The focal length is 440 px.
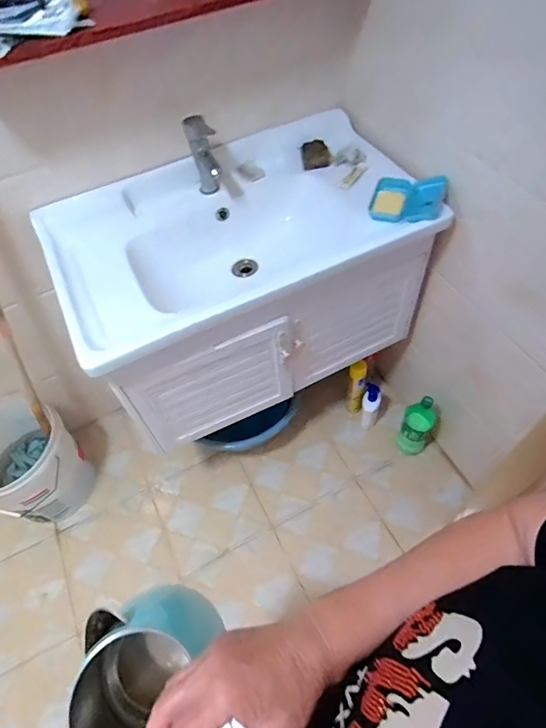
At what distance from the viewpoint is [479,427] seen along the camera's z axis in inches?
51.26

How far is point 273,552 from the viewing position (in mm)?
1345

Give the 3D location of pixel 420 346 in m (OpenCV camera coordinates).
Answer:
(0.435, -0.051, 1.303)

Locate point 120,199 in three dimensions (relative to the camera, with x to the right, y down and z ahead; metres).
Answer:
(-0.351, -0.379, 1.013)

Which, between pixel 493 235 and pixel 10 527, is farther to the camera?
pixel 10 527

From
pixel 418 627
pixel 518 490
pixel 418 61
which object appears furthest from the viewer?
pixel 518 490

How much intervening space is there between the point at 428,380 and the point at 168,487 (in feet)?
3.03

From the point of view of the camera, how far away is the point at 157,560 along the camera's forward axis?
1367 millimetres

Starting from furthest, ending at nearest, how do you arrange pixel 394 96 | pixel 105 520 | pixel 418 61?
pixel 105 520 > pixel 394 96 > pixel 418 61

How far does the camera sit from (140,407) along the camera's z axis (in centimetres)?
95.5

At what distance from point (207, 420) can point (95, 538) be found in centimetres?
67.1

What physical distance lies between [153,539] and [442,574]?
123.7cm

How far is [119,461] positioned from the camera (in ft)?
5.13

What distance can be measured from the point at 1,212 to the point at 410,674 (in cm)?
108.8

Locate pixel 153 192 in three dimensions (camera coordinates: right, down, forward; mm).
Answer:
(-280, -401, 1029)

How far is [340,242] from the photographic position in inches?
41.21

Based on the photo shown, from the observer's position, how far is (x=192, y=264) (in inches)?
42.69

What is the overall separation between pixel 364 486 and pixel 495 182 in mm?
954

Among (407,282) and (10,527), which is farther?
(10,527)

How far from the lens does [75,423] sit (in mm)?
1559

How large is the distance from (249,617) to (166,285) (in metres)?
0.93

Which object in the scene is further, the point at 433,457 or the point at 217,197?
the point at 433,457

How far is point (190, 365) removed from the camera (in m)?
0.95
